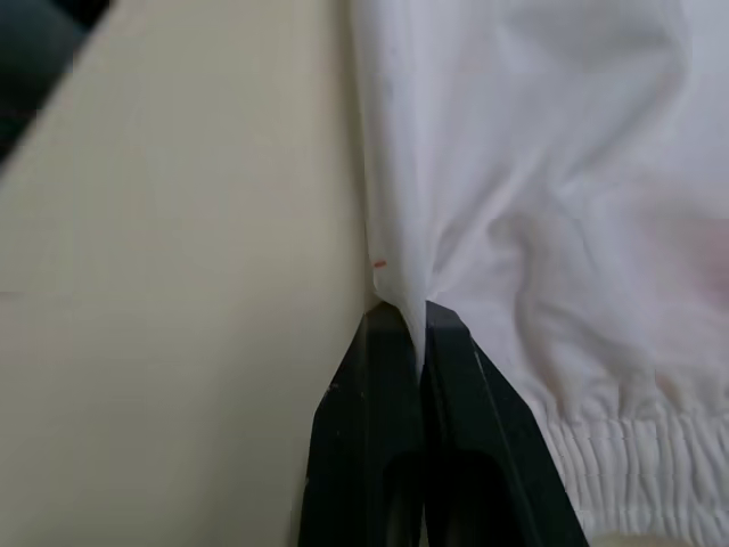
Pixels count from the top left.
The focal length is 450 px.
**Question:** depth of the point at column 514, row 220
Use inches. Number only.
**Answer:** 3.8

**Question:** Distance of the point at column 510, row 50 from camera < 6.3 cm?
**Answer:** No

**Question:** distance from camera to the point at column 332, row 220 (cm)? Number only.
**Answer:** 10.0

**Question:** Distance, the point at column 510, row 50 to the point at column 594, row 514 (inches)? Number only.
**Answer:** 4.1

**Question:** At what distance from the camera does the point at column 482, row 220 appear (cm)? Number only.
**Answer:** 9.8

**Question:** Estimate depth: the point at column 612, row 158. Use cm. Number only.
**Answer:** 10.1

